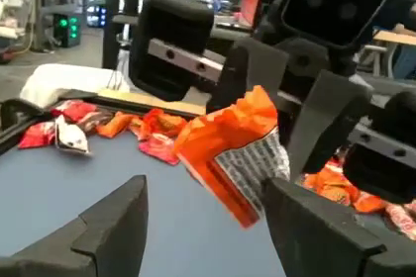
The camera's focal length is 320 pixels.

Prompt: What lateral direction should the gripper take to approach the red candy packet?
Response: left

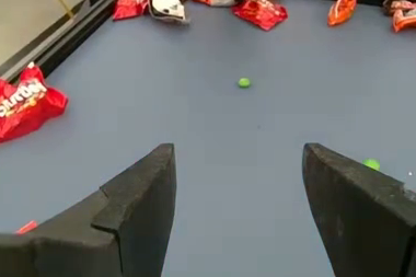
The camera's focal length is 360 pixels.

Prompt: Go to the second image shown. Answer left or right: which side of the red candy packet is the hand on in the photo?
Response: right

